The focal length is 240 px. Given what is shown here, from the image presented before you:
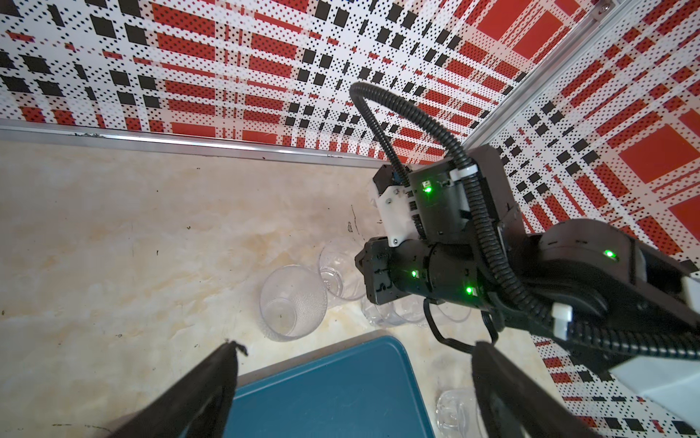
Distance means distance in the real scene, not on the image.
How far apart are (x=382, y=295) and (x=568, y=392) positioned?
615mm

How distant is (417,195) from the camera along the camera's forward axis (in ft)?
0.658

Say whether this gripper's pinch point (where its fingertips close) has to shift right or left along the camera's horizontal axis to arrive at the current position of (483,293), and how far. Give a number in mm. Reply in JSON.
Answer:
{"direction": "right", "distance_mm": 98}

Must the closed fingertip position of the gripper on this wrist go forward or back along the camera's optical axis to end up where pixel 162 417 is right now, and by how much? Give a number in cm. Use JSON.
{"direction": "back", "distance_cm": 3.4}

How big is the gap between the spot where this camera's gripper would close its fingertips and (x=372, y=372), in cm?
31.9

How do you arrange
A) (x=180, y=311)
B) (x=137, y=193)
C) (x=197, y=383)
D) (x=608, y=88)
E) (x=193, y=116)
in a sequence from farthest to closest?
(x=608, y=88) > (x=193, y=116) > (x=137, y=193) > (x=180, y=311) > (x=197, y=383)

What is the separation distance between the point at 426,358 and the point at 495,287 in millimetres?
300

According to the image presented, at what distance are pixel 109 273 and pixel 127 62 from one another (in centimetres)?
27.0

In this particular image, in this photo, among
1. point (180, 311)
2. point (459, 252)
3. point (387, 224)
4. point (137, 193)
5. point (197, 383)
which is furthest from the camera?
point (137, 193)

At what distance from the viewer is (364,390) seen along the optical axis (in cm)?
34.9

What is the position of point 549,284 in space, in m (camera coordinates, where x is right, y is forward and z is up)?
(0.122, 0.153, -0.040)

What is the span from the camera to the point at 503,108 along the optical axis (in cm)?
62.5

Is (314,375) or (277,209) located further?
(277,209)

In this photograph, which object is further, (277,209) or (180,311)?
(277,209)

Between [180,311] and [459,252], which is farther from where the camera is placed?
[180,311]

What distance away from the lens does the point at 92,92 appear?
36.0 cm

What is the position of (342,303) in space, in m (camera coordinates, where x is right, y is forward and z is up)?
(-0.018, 0.403, -0.133)

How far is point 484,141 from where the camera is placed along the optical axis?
68.7cm

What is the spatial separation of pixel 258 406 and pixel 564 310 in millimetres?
321

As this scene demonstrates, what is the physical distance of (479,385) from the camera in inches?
3.57

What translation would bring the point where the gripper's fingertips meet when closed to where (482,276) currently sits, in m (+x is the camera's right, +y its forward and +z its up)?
(0.097, 0.092, 0.008)

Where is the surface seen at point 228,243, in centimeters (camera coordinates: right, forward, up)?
(-18.9, 37.1, -3.9)

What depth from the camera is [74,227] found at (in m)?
0.302

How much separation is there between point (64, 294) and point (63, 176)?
15.3 cm

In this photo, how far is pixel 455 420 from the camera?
0.387 meters

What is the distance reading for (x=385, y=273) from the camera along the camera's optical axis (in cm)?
27.2

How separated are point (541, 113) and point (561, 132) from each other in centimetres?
6.4
